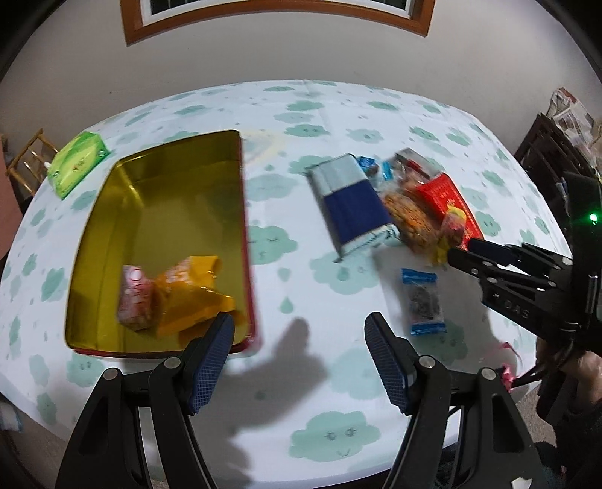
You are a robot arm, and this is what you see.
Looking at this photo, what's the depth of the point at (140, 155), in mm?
Looks like 218 mm.

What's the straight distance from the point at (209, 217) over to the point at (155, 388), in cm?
Just about 20 cm.

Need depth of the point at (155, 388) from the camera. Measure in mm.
The point at (155, 388) sits about 56 mm away.

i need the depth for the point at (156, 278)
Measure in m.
It's 0.19 m away.

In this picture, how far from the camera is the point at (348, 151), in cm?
The point at (348, 151) sits about 30 cm away.

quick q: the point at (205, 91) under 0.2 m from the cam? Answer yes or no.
No

